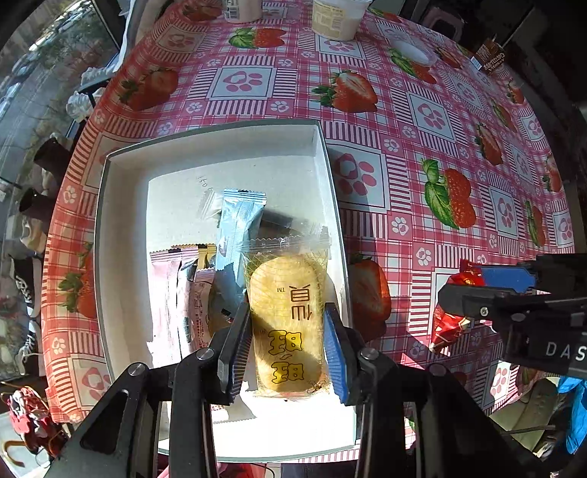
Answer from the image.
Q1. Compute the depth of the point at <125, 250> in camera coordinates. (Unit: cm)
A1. 17.0 centimeters

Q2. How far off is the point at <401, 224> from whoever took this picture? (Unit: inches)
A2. 7.8 inches

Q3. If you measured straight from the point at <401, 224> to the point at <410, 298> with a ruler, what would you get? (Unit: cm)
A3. 6.6 centimeters

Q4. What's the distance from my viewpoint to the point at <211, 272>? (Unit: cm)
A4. 15.5 centimeters

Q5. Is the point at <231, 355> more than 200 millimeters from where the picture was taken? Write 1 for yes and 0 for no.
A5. 0

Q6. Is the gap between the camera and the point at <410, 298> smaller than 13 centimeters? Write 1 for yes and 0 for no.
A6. 0

